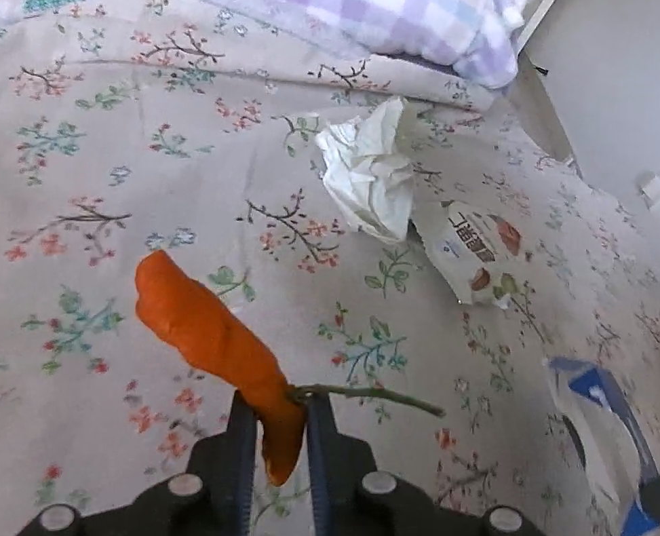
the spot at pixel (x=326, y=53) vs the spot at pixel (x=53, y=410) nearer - The spot at pixel (x=53, y=410).
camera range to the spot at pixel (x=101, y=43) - 22.0 centimeters.
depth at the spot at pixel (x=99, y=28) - 21.8 centimeters.
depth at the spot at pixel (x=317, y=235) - 22.0 centimeters.
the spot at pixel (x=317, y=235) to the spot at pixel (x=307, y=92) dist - 11.3 centimeters.
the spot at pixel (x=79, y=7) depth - 24.0 centimeters.
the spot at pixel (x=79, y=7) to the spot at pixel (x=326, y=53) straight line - 20.4 centimeters.
